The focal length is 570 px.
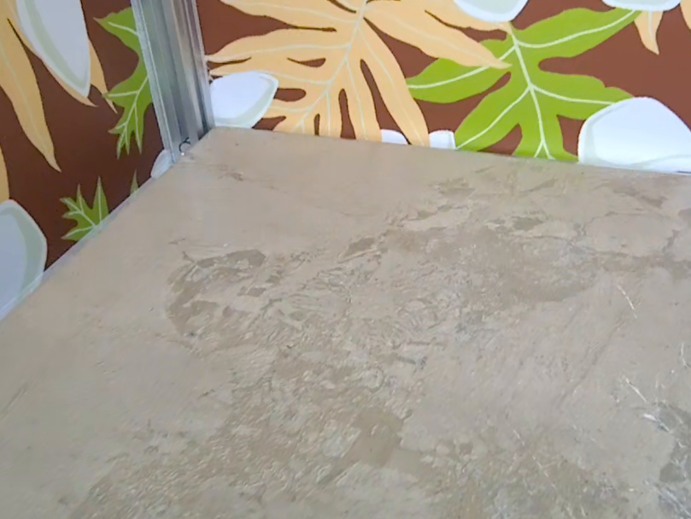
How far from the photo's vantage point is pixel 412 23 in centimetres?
47.2

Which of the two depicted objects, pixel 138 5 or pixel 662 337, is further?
pixel 138 5

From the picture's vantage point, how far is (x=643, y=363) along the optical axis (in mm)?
276

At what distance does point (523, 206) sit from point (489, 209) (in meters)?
0.025

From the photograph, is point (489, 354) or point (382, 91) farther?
point (382, 91)

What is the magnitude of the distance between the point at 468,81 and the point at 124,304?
318mm

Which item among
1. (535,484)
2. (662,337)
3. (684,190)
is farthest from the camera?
(684,190)

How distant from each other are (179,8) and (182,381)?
0.335 m

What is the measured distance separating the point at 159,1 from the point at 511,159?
31.4cm

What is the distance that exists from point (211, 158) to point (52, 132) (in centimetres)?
10.9

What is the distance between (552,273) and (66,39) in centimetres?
37.0

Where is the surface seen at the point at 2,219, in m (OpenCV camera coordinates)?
(-0.218, -0.025, 0.403)

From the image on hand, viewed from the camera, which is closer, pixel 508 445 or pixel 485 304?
pixel 508 445

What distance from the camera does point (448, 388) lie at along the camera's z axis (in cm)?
27.4

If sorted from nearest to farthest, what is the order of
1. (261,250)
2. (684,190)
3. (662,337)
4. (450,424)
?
(450,424) → (662,337) → (261,250) → (684,190)

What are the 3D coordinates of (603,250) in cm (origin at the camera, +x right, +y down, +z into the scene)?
(16.8, -0.5, 35.2)

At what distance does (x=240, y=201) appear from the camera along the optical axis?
423 mm

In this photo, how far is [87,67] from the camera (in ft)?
1.504

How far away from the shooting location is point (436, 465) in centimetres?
24.2

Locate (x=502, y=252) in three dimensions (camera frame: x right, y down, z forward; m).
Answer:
(0.103, -0.004, 0.358)

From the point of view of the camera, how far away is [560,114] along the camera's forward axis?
47.4 centimetres

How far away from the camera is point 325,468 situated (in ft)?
0.807

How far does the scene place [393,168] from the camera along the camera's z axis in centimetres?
45.2
